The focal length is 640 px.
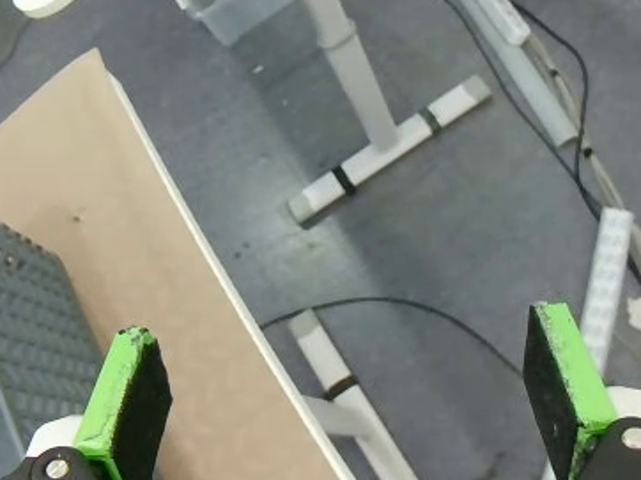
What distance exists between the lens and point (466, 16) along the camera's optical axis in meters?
1.431

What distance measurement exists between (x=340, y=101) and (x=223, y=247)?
1.404 feet

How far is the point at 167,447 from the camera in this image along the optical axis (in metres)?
0.380

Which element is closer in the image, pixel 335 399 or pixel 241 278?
pixel 335 399

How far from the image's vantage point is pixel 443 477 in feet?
3.803

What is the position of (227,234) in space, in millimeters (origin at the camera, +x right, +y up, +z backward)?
(-212, 11, -1460)

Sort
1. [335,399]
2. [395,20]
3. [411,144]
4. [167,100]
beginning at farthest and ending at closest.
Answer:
1. [167,100]
2. [395,20]
3. [411,144]
4. [335,399]

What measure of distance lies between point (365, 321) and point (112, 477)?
1.211m

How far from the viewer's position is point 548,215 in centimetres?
124.5

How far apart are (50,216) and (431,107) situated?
1.033 metres

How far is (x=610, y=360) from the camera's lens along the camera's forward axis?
1114 mm

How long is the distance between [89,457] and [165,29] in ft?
5.855

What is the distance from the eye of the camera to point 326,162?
1438 millimetres

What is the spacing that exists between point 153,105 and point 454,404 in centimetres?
106.6

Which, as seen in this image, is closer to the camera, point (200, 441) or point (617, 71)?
point (200, 441)

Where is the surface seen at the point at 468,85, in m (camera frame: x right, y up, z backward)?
(0.320, 0.333, -1.351)

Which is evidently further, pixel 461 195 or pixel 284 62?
pixel 284 62

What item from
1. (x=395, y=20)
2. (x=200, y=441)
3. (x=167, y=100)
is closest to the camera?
(x=200, y=441)

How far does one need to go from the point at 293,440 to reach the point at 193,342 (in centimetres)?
8.8

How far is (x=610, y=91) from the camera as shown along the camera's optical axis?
127.3 cm

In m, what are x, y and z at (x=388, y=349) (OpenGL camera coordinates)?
(0.134, -0.219, -1.269)

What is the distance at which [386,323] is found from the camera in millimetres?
1287

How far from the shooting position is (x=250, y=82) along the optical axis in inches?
61.84
